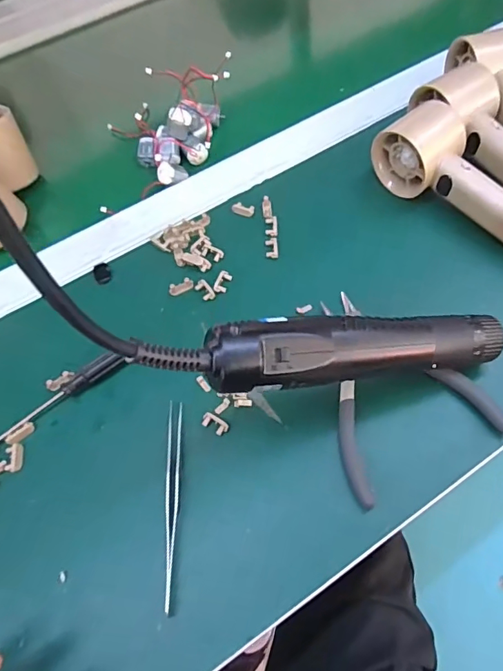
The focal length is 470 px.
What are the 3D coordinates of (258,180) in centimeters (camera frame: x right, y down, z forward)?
(0.9, -13.8, 43.0)

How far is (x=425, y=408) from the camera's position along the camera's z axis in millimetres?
313

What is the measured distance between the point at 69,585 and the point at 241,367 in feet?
0.59

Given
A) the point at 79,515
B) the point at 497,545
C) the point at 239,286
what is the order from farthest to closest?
the point at 497,545 > the point at 239,286 > the point at 79,515

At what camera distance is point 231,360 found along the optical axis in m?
0.23

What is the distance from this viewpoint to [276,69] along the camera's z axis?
119.2 cm

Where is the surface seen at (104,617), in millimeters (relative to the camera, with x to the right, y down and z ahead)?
(-85, 168, 279)

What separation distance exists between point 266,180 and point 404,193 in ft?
0.40

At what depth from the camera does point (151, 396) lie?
339 millimetres

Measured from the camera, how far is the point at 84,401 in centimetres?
35.0

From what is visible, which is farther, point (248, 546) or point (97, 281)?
point (97, 281)

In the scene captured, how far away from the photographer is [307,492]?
0.985 feet

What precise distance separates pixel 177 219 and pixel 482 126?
0.871 feet

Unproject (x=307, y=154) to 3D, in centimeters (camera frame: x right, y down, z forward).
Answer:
(5.5, -16.6, 44.0)

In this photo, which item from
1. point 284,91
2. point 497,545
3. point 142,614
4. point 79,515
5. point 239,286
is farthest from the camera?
point 284,91

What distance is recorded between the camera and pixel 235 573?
28.3 cm

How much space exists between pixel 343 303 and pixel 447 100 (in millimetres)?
191

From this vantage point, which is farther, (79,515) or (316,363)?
(79,515)

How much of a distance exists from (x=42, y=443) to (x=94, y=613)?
4.65 inches

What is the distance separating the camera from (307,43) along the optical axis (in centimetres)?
113.4

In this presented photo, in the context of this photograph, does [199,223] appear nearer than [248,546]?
No

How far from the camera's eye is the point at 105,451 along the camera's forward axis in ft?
1.08

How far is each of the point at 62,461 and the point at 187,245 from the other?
19.0 centimetres
